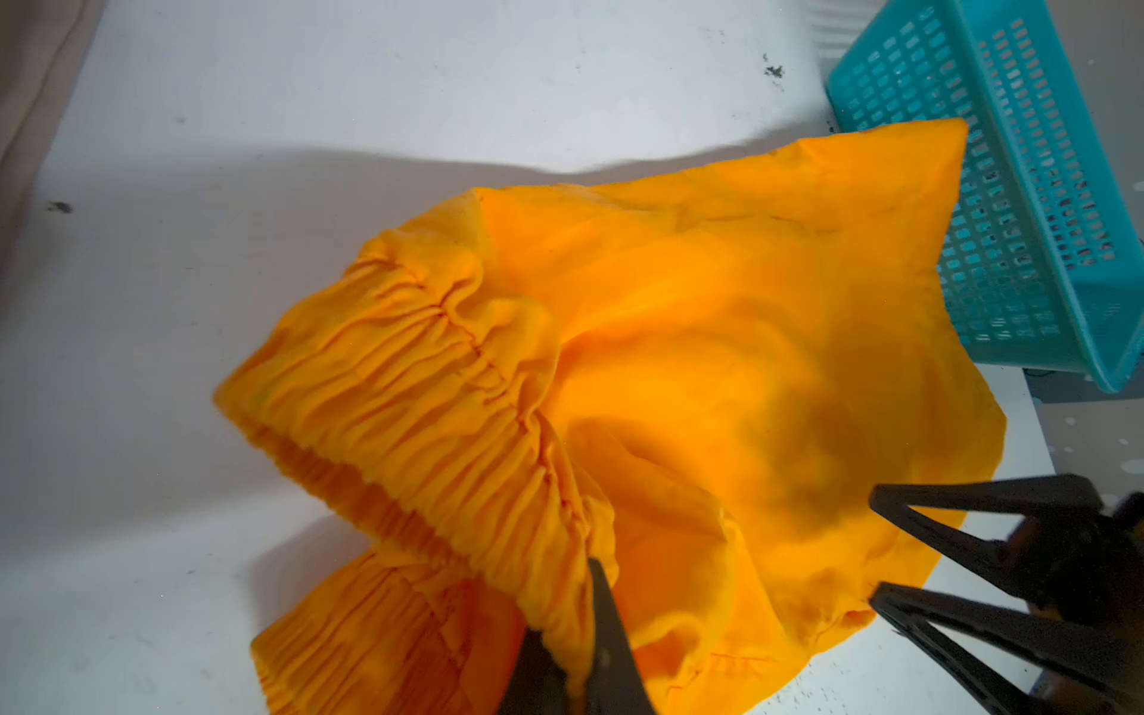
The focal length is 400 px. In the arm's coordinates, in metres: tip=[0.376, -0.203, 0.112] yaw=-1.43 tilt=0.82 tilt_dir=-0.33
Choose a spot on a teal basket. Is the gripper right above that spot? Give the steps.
Teal basket: at (1043, 257)
Going straight down, the gripper lands at: (566, 581)
Offset right in the image ≈ 0.375 m
Offset up in the image ≈ 0.154 m
Image right, in the arm's axes = (cos(yaw), sin(yaw)) = (cos(-1.43), sin(-1.43)) = (0.140, -0.990)
Image up, in the arm's axes = (-sin(yaw), cos(yaw)) = (0.990, 0.140)
Move = offset right × image right + offset up × image up = 0.375 × (0.140, -0.990) + 0.154 × (0.990, 0.140) = (0.205, -0.350) m
New position = tip + move = (0.376, -0.203) + (0.205, -0.350) = (0.581, -0.553) m
Distance to move = √(0.205² + (-0.350)²) = 0.406 m
Lined up (within 0.02 m)? 0.406 ≥ 0.02, so no
